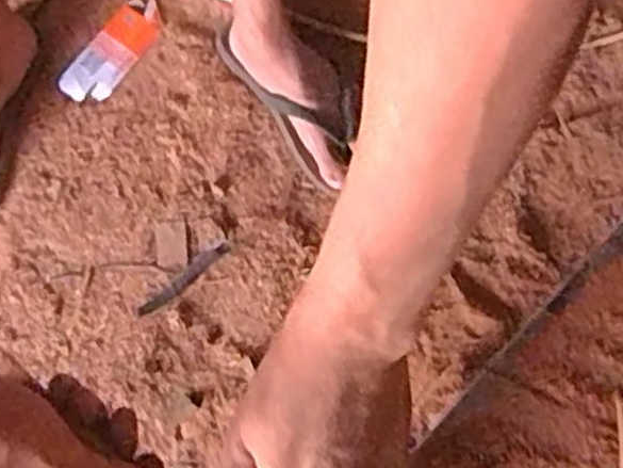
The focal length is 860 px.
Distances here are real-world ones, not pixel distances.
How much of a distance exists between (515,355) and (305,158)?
1.937ft

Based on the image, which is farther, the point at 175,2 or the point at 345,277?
the point at 175,2

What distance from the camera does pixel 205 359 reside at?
971 millimetres

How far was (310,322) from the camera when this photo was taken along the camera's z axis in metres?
0.396

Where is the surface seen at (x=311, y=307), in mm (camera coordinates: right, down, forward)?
(0, 34, 395)

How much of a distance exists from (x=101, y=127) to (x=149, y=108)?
2.46 inches

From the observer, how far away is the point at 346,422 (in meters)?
0.400

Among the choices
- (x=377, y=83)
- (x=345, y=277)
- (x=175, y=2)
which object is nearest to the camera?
(x=377, y=83)

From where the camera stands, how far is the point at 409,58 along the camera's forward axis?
12.44 inches

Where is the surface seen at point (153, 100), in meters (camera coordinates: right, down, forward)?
(-0.193, -0.163, 1.064)

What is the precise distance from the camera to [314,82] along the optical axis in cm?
100.1

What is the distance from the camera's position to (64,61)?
1.079 meters

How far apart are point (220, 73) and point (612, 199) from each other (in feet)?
1.646

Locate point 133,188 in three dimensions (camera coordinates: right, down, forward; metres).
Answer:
(-0.212, -0.054, 1.030)

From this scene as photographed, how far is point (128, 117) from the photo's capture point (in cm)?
105.9

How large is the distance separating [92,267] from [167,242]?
0.093 m

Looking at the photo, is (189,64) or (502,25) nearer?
(502,25)

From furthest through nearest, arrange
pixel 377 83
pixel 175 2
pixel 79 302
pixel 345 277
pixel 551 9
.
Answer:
pixel 175 2
pixel 79 302
pixel 345 277
pixel 377 83
pixel 551 9

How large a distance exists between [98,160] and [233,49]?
215 mm

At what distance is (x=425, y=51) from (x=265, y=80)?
0.713 metres

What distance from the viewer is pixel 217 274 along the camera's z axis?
997mm

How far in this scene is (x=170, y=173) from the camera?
3.391ft

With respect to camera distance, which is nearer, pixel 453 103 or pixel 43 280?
pixel 453 103
